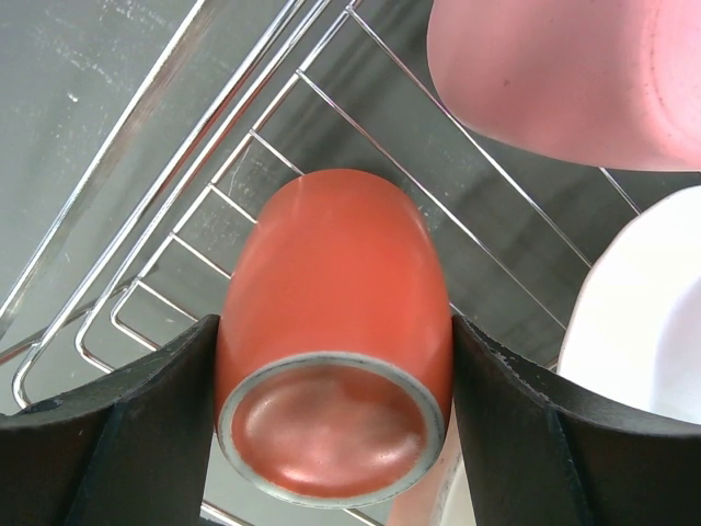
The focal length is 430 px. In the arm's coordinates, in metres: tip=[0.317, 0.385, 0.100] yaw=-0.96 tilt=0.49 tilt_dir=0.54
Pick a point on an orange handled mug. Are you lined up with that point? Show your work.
Orange handled mug: pixel (334, 329)
Spot straight below the gripper: (339, 324)
Gap right in the picture ≈ -0.002 m
Gap up in the picture ≈ 0.025 m
Picture right, in the arm's axes = (cos(yaw), sin(yaw)) = (cos(-0.96), sin(-0.96)) = (0.574, -0.819)
Picture up, in the arm's axes = (-sin(yaw), cos(yaw)) = (0.819, 0.574)
Move = gap right × picture right + gap up × picture up = -0.002 × (0.574, -0.819) + 0.025 × (0.819, 0.574) = (0.019, 0.016) m
New position = tip + move = (0.317, 0.385) + (0.019, 0.016) = (0.336, 0.401) m
Length of the move = √(0.019² + 0.016²) = 0.025 m
Lined up (within 0.02 m)? 0.025 ≥ 0.02, so no
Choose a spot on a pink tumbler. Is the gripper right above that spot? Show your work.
Pink tumbler: pixel (570, 77)
Spot straight below the gripper: (339, 324)
Gap right in the picture ≈ 0.044 m
Gap up in the picture ≈ 0.079 m
Picture right, in the arm's axes = (cos(yaw), sin(yaw)) = (cos(-0.96), sin(-0.96)) = (0.574, -0.819)
Picture up, in the arm's axes = (-sin(yaw), cos(yaw)) = (0.819, 0.574)
Move = gap right × picture right + gap up × picture up = 0.044 × (0.574, -0.819) + 0.079 × (0.819, 0.574) = (0.090, 0.009) m
New position = tip + move = (0.317, 0.385) + (0.090, 0.009) = (0.407, 0.394) m
Length of the move = √(0.090² + 0.009²) = 0.090 m
Lined up (within 0.02 m)? 0.090 ≥ 0.02, so no
